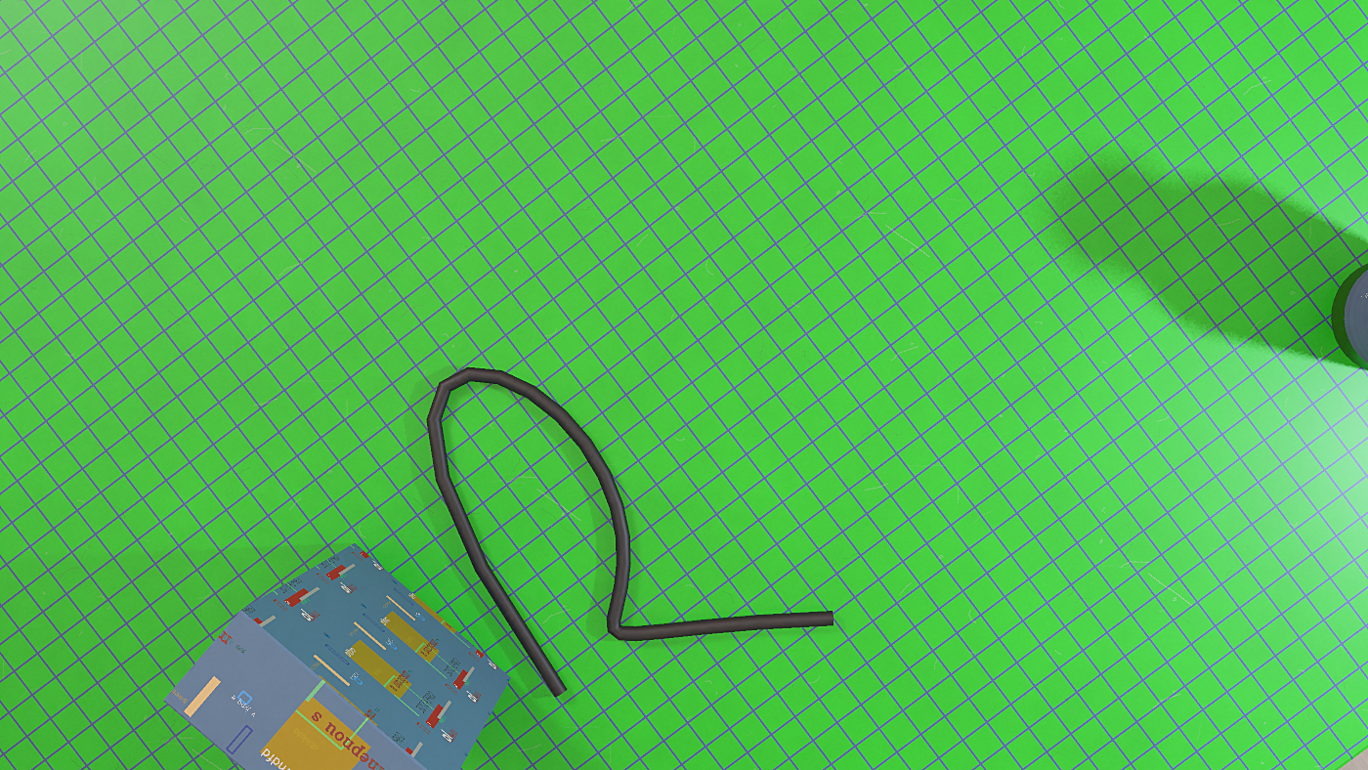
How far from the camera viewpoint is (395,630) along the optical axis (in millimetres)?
655

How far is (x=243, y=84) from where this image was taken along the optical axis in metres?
0.720

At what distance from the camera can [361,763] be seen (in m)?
0.545

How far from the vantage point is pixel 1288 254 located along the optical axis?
2.354 feet

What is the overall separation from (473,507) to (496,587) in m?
0.036

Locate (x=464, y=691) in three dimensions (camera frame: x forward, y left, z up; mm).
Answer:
(654, 85, -119)

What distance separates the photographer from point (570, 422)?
0.716 metres

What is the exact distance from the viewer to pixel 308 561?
2.378ft

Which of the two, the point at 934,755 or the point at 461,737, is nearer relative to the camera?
the point at 461,737

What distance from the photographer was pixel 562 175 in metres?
0.719

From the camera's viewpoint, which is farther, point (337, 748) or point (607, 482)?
point (607, 482)

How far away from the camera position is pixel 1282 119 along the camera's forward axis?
2.349ft

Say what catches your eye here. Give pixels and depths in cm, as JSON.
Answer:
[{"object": "box", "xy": [341, 677], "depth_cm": 56.1}]

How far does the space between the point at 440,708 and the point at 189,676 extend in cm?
10.1

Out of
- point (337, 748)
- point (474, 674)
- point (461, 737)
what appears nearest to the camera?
point (337, 748)

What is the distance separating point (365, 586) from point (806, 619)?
186 mm

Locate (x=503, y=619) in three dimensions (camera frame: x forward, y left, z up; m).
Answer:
(0.725, 0.078, -0.101)

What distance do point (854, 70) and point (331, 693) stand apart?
34.5 centimetres
